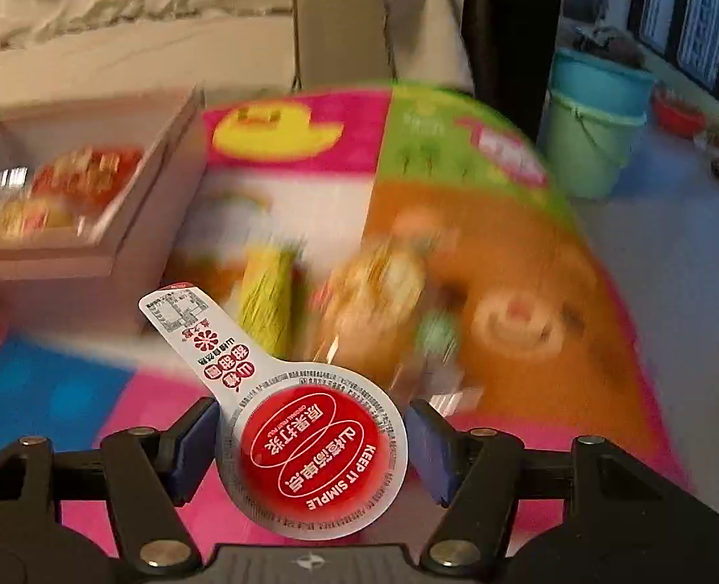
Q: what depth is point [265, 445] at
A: I'd say 11.9 centimeters.
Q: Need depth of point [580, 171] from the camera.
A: About 134.9 centimeters.
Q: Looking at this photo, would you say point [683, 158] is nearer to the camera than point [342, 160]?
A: Nope.
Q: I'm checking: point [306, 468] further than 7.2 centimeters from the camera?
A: Yep.
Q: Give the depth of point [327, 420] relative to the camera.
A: 12.2 centimeters or so.
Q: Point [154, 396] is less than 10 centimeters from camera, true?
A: Nope.
